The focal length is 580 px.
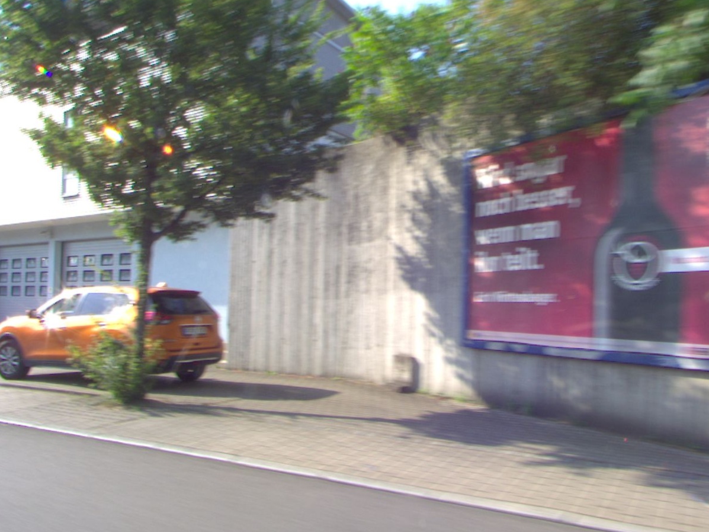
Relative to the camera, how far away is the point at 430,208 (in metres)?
9.37

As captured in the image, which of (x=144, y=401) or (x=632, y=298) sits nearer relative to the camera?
(x=632, y=298)

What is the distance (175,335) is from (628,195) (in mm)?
7026

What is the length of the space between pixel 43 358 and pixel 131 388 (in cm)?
359

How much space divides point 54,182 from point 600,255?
59.7 feet

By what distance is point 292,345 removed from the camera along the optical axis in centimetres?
1197

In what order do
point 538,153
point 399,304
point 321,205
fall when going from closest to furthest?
1. point 538,153
2. point 399,304
3. point 321,205

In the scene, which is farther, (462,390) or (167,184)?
(462,390)

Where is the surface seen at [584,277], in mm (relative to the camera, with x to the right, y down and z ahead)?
(2702, 131, 6637)

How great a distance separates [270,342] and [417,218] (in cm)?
449

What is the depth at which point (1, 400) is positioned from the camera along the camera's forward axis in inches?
334

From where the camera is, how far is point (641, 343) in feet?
19.6

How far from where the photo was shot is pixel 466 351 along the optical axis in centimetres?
841

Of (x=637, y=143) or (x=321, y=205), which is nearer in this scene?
(x=637, y=143)

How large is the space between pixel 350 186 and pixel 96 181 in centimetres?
449

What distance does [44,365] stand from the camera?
10.5 meters

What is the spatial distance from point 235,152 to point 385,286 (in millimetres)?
3663

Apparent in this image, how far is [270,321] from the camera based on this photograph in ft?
40.6

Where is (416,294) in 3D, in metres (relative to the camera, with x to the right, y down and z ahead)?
(1.03, 0.45, 9.51)

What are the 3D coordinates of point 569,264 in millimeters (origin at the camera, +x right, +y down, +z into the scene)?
(2599, -18, 6860)

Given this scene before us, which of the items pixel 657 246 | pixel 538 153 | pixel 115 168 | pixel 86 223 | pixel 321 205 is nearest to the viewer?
pixel 657 246

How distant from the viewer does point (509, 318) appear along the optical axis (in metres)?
7.64

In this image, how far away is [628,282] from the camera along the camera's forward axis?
6143 millimetres
